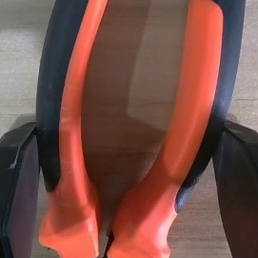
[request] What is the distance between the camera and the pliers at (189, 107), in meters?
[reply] about 0.105 m
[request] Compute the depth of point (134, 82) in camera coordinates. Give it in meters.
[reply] about 0.114 m
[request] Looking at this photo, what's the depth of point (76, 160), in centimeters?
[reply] about 11.0 cm
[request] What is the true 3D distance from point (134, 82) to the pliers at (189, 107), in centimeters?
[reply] about 1.9 cm
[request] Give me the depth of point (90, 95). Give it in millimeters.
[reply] about 115 mm
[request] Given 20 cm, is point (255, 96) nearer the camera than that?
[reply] yep
